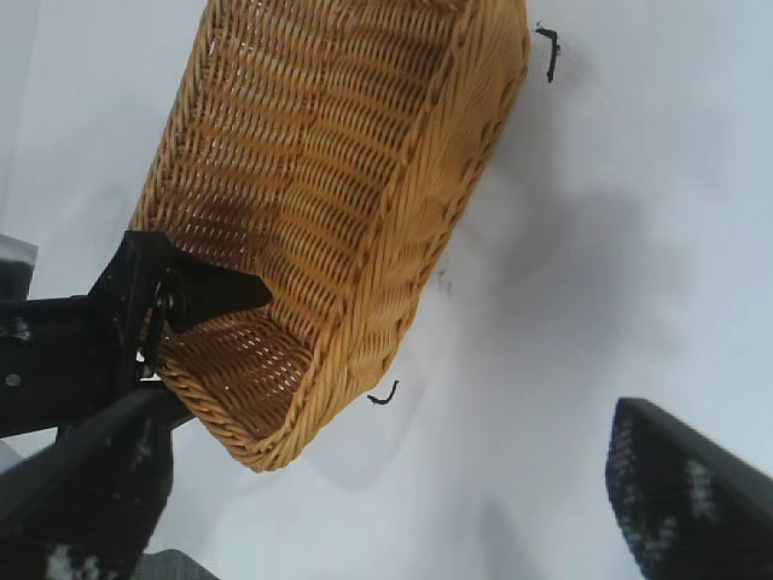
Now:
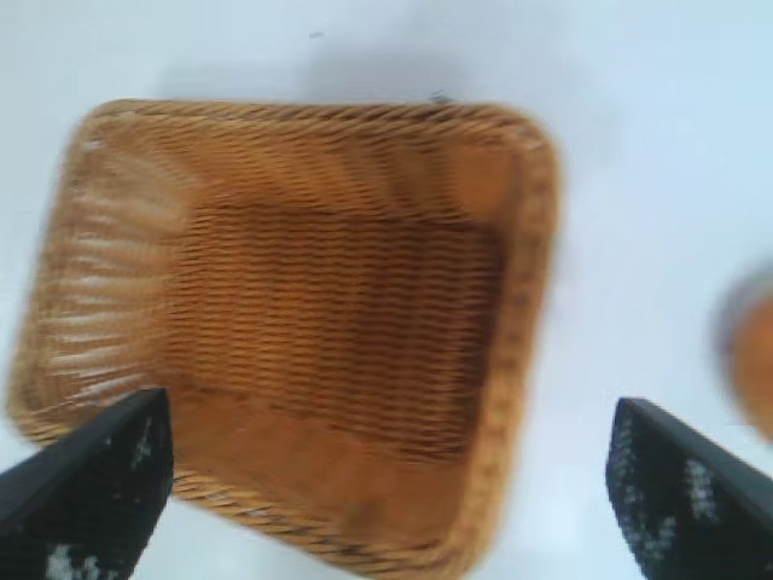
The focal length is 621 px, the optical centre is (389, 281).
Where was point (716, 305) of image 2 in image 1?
out of view
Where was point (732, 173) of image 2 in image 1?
out of view
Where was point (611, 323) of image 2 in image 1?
out of view
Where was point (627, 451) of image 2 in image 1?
on the gripper
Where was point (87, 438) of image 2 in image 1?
on the gripper
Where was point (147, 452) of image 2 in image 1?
on the gripper
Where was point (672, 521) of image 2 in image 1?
on the gripper
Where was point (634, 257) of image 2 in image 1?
out of view
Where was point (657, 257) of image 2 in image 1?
out of view
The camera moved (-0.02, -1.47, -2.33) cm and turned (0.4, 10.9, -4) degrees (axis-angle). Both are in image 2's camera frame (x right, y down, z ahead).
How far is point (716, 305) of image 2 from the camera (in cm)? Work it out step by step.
Match in image 1: out of view, so can't triangulate
Depth ~ 27.8 cm
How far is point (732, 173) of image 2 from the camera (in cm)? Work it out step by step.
Match in image 1: out of view, so can't triangulate
Depth ~ 28.1 cm
